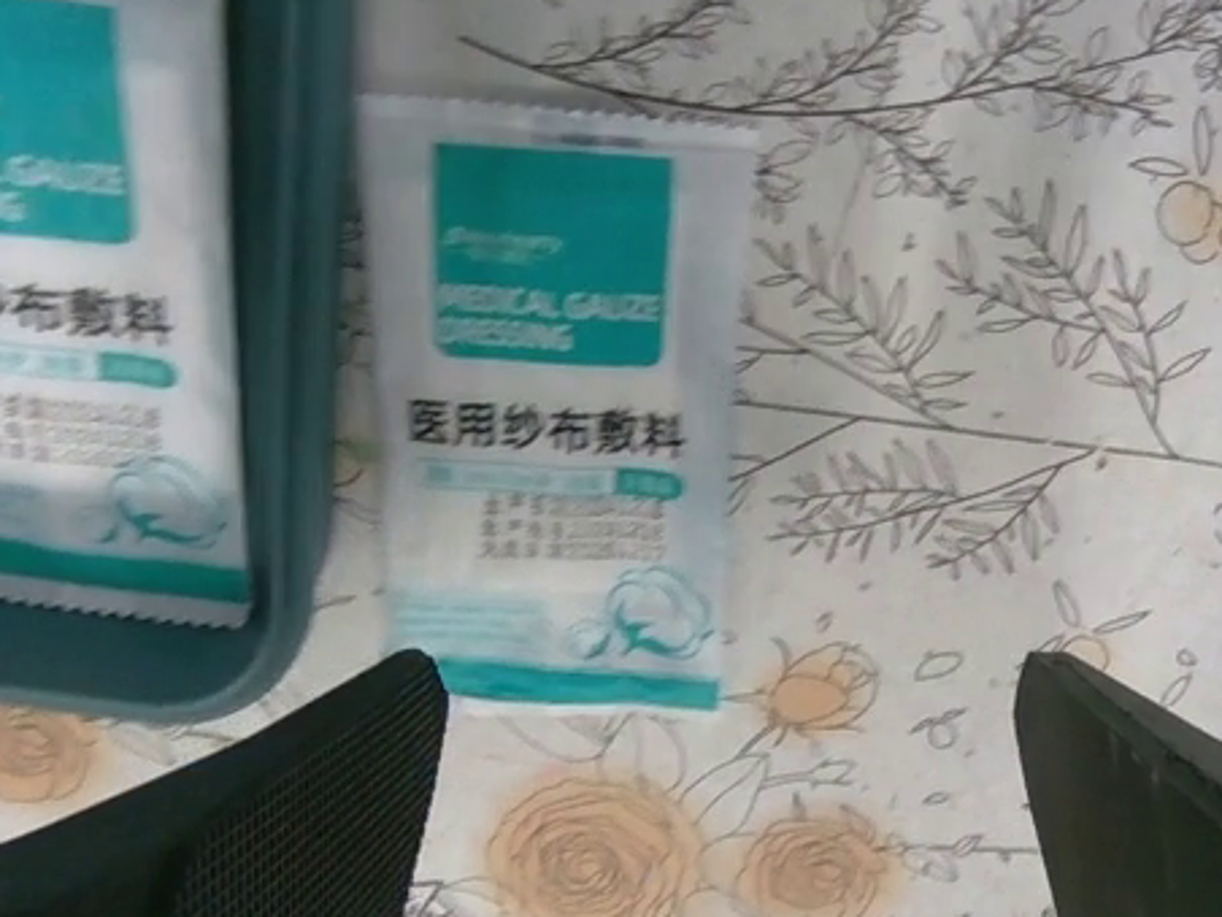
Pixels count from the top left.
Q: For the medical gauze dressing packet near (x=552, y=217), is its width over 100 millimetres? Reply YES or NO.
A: NO
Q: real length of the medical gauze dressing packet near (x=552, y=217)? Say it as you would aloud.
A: ninety-eight millimetres
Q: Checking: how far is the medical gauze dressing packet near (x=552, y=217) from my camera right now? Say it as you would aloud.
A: one hundred seventy-six millimetres
